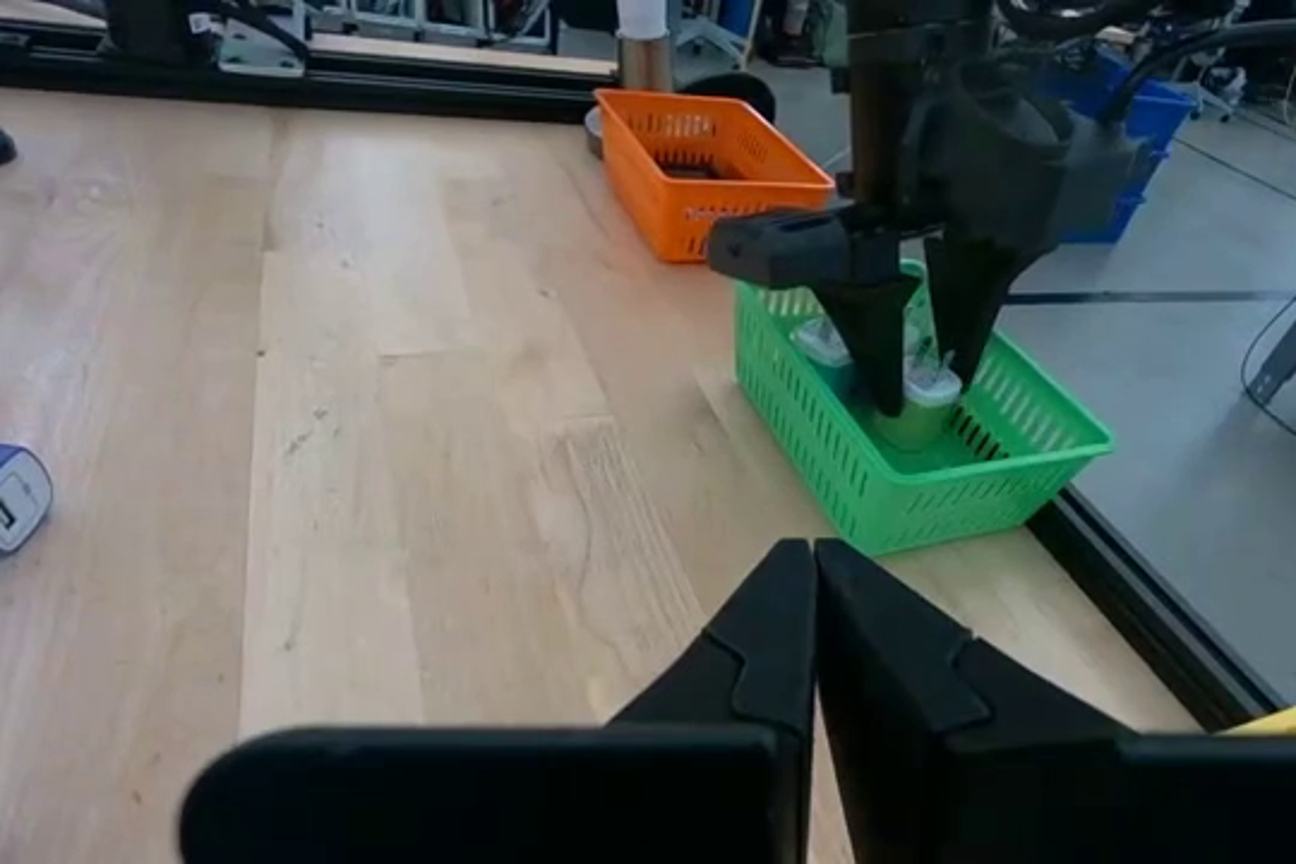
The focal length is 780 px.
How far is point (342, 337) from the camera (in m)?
0.354
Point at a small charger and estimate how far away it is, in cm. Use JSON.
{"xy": [6, 483], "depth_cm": 23.0}
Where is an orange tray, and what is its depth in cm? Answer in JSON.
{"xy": [694, 133], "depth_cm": 56.2}
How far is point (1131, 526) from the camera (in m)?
1.732
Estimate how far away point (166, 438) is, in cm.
28.7
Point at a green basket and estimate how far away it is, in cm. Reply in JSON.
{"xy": [956, 490], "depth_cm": 28.9}
